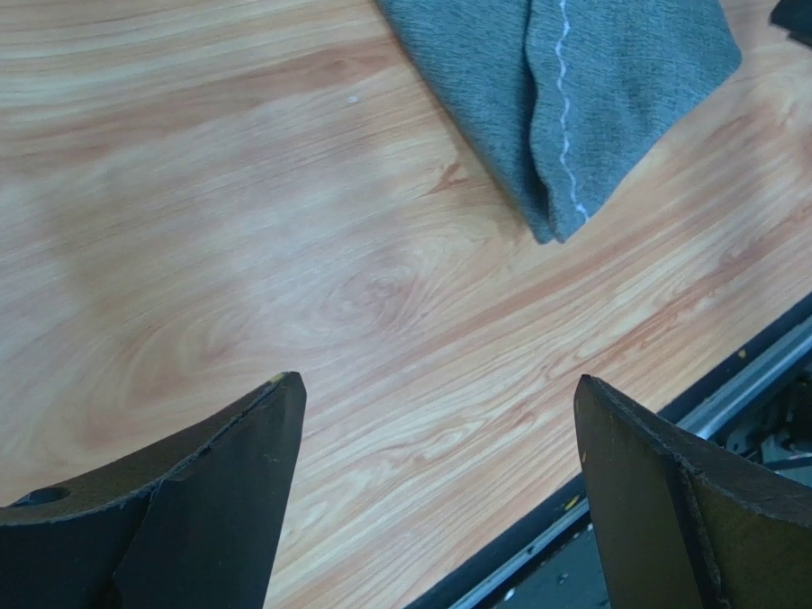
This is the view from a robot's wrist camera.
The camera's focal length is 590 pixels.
The gripper's remaining advance to be level with the cloth at column 566, row 68 is 21 cm.
